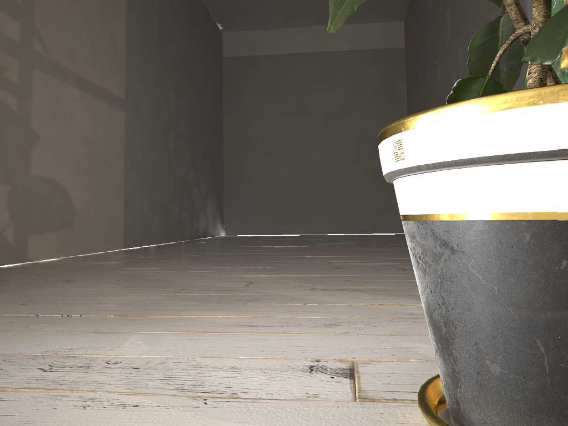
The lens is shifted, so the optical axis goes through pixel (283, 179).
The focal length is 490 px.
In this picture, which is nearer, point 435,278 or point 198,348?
point 435,278

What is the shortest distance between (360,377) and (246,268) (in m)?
1.52

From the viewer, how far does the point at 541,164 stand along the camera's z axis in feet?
1.12

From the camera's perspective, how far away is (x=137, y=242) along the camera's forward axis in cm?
406

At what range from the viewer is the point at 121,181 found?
379cm

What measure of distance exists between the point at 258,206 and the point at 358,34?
2.85 meters

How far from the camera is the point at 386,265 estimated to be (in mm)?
2195

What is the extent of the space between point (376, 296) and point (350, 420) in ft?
2.71

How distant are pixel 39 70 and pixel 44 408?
2.65 metres

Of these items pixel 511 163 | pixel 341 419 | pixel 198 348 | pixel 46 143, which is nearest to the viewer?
pixel 511 163

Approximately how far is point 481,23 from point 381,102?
3.70 m

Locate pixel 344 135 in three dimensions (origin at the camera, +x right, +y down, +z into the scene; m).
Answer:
(0.85, -0.63, 6.95)

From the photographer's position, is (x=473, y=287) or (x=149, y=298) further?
(x=149, y=298)

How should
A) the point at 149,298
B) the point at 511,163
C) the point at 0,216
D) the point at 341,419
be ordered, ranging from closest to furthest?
the point at 511,163
the point at 341,419
the point at 149,298
the point at 0,216

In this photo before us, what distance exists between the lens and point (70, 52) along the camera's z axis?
10.2 ft

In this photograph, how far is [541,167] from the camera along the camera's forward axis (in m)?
0.34

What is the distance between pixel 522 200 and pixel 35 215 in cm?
284

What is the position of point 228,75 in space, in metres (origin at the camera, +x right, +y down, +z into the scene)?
(-0.82, -1.53, 7.22)

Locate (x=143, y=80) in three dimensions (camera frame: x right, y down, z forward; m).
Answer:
(-1.23, -0.87, 4.28)

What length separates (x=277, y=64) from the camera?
7.14m

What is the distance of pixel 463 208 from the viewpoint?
39cm

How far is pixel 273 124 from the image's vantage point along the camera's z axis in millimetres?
7079

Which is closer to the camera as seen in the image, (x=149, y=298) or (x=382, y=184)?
(x=149, y=298)
